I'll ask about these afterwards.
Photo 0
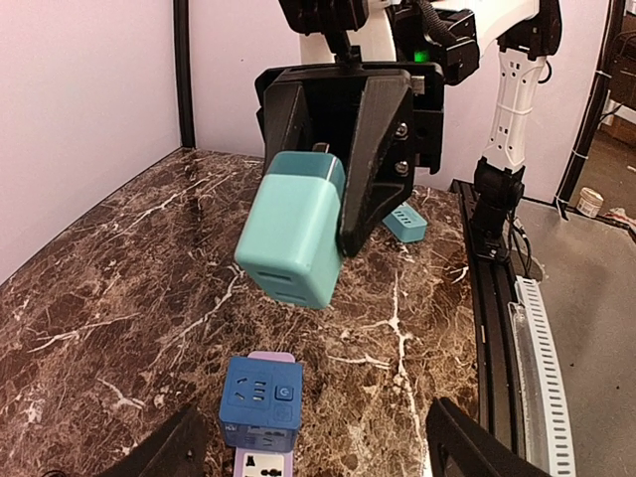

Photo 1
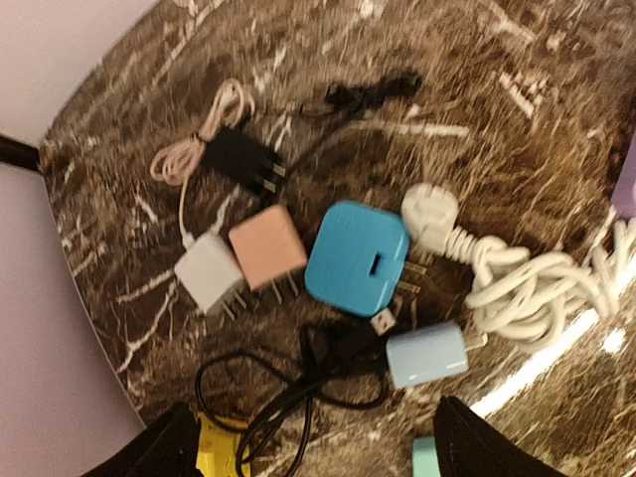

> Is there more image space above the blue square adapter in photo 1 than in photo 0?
no
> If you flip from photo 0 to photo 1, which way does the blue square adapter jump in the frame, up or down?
up
